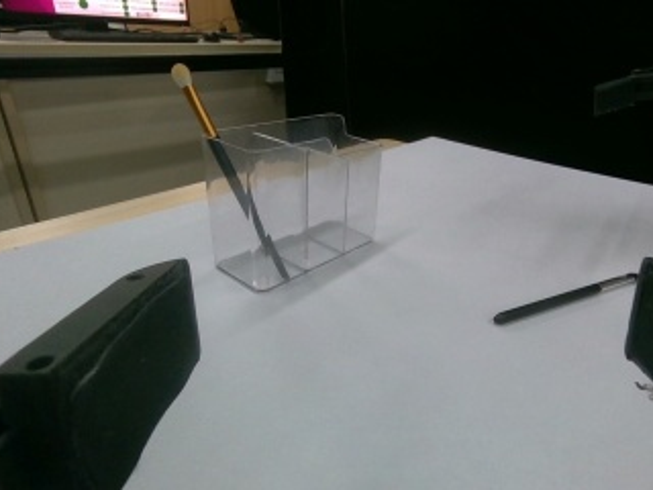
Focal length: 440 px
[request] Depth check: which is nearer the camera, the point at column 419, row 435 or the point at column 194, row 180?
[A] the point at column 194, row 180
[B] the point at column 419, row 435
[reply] B
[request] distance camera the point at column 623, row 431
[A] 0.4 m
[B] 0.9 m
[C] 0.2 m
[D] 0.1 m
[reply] C
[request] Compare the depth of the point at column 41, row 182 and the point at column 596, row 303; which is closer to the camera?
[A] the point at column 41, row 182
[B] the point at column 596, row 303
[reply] B
